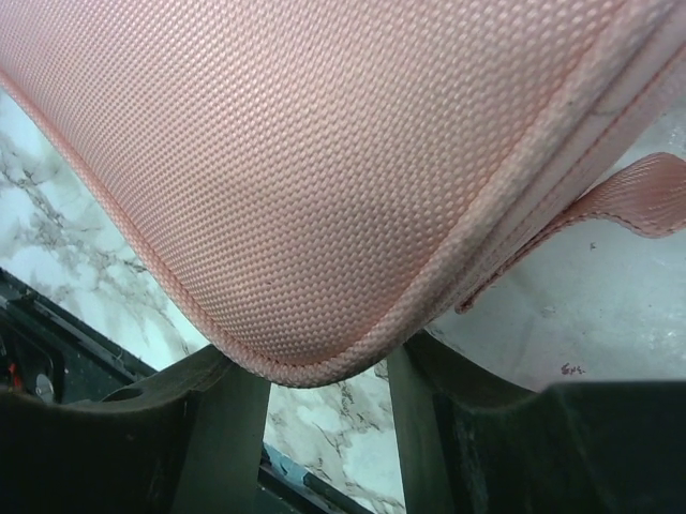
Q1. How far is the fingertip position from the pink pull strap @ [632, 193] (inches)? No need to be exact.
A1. 4 in

